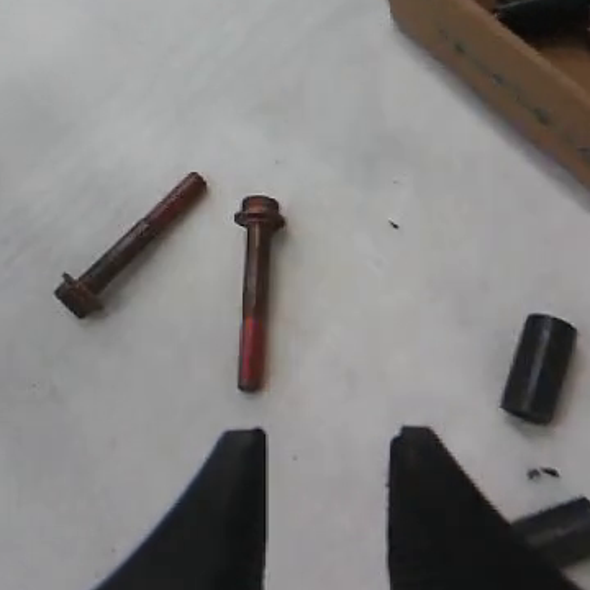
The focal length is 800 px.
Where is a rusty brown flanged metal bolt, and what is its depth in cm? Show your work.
Location: (79, 294)
Edge pixels: (66, 305), (197, 199)
Size in the image = sqrt((197 - 66)^2 + (305 - 199)^2) = 169 px
Actual size ≈ 6.6 cm
Distance from the camera = focal length * actual size / size in the image = 800 * 6.6 / 169 = 31.2 cm
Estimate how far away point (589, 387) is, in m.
0.279
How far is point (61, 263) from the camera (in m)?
0.329
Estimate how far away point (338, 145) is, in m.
0.329
